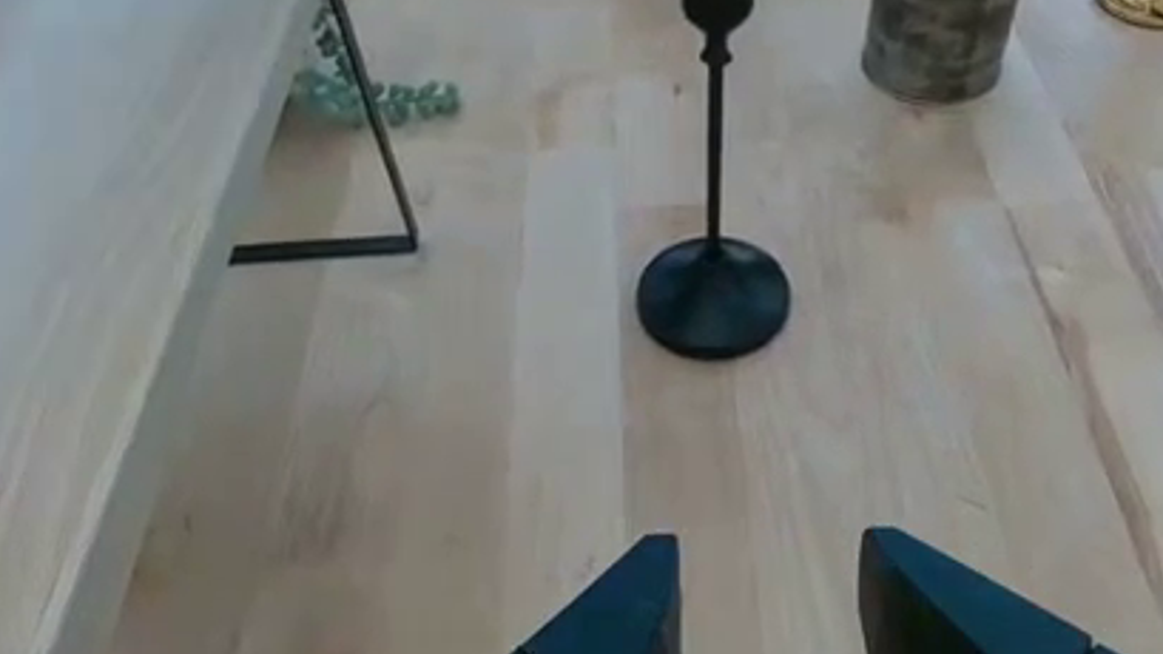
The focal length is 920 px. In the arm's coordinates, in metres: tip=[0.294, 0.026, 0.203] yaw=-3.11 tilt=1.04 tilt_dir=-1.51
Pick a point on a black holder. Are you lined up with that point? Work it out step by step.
Black holder: pixel (715, 294)
Spot straight below the gripper: below the picture
Gap right in the picture ≈ -0.001 m
Gap up in the picture ≈ 0.240 m
Picture right, in the arm's axes = (cos(yaw), sin(yaw)) = (cos(-3.11), sin(-3.11)) = (-1.000, -0.032)
Picture up, in the arm's axes = (-sin(yaw), cos(yaw)) = (0.032, -1.000)
Move = gap right · picture right + gap up · picture up = -0.001 · (-1.000, -0.032) + 0.240 · (0.032, -1.000) = (0.009, -0.240) m
Target = tip + move = (0.294, 0.026) + (0.009, -0.240) = (0.303, -0.214) m
Length of the move = √(0.009² + (-0.240)²) = 0.240 m
Lined up (within 0.02 m)? 0.240 ≥ 0.02, so no
